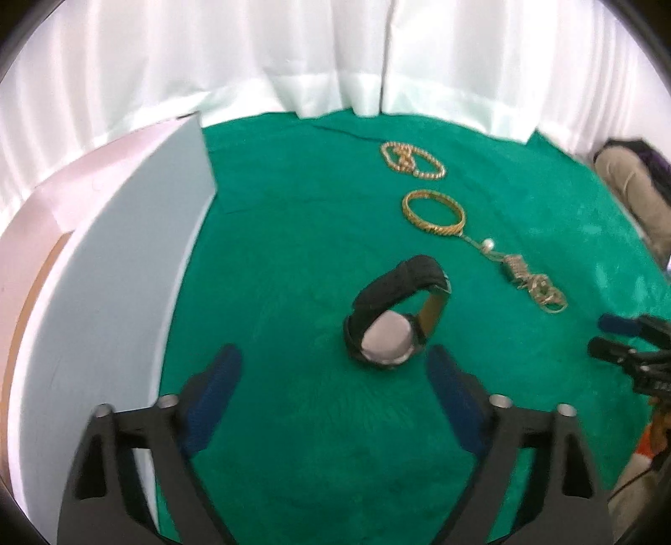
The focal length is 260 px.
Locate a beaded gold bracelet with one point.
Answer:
[411, 162]

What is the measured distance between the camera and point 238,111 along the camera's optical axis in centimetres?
42.9

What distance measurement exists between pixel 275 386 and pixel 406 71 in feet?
1.92

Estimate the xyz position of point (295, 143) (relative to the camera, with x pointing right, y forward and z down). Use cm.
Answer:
(-5.8, 35.6, -20.3)

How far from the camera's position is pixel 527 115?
0.42 meters

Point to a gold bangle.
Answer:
[434, 214]

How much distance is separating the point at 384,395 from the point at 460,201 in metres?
0.24

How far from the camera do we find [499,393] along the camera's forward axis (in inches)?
5.48

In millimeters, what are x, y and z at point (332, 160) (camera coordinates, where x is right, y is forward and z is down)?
(-2, 319, -153)

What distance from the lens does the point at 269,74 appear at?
382 millimetres

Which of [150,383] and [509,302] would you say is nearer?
[150,383]

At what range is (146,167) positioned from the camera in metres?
0.13

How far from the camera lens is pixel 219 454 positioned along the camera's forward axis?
11.4 centimetres

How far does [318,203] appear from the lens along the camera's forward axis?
0.839 ft

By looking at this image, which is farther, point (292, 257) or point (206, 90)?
point (206, 90)

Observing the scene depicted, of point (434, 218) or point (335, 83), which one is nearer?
point (434, 218)

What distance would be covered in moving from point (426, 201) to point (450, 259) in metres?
0.09

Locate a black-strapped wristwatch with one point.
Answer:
(396,312)

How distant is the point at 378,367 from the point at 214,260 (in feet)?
0.51

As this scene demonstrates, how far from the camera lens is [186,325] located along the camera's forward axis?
0.16m
